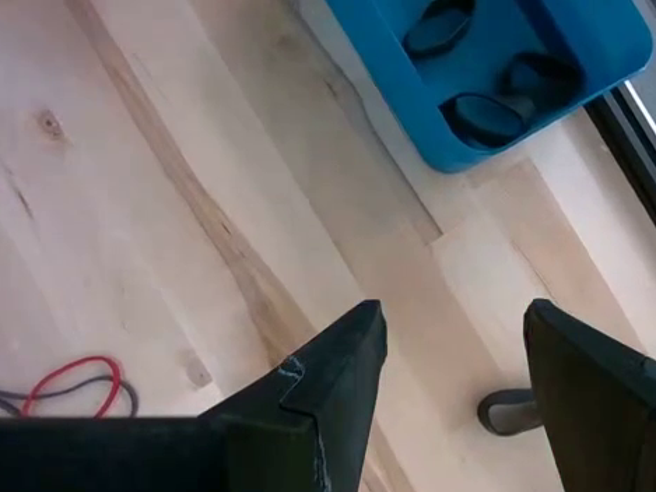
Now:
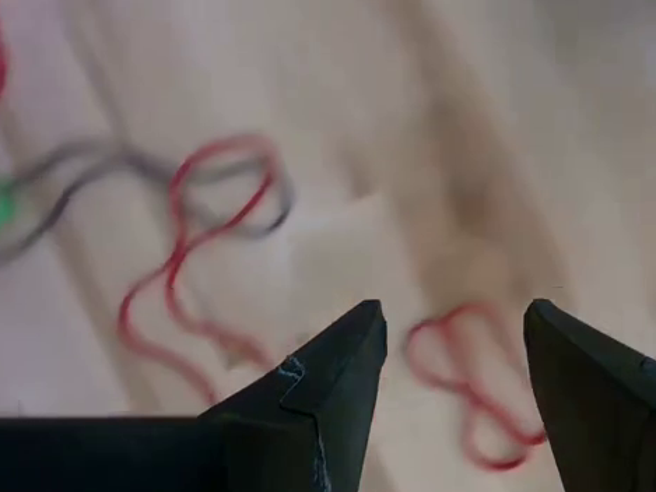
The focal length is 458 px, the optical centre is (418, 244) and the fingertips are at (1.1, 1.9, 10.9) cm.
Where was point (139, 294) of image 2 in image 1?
out of view
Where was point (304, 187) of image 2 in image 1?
[149, 388]
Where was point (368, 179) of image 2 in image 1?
[205, 372]
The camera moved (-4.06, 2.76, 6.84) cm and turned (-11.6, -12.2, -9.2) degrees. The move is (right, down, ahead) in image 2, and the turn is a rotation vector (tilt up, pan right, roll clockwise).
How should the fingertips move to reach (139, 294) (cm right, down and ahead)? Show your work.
Match in image 1: out of view, so can't triangulate
Estimated depth ≈ 18.7 cm
Right of the camera = (x - centre x) * depth / focal length = (139 - 418) * 18.7 / 458 = -11.4 cm
Down from the camera = (y - centre y) * depth / focal length = (294 - 244) * 18.7 / 458 = 2.0 cm
From the fingertips = (right, down, depth) - fingertips = (-11.4, 2.0, 18.7) - (1.1, 1.9, 10.9) = (-12.5, 0.1, 7.8) cm
If I closed now, would that point be between the fingertips? no
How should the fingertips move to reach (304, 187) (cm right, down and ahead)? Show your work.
Match in image 1: (149, 388)
Lens distortion: small
Corrected for the turn = (149, 388) rotated by (11.6, 12.2, 9.2) degrees = (263, 251)
Shift in y = 251 - 187 = 64 px
Pixels from centre = 251 - 244 = 7 px
Depth = (focal length * move down - pixels from centre * move ahead) / shift = (458 * 2.76 - 7 * 6.84) / 64 = (1264.08 - 47.88) / 64 = 1216.2 / 64 = 19.0 cm
Right of the camera = (x - centre x) * depth / focal length = (304 - 418) * 19.0 / 458 = -4.7 cm
Down from the camera = (y - centre y) * depth / focal length = (187 - 244) * 19.0 / 458 = -2.4 cm
From the fingertips = (right, down, depth) - fingertips = (-4.7, -2.4, 19.0) - (1.1, 1.9, 10.9) = (-5.8, -4.3, 8.1) cm
If I closed now, would that point be between the fingertips? no
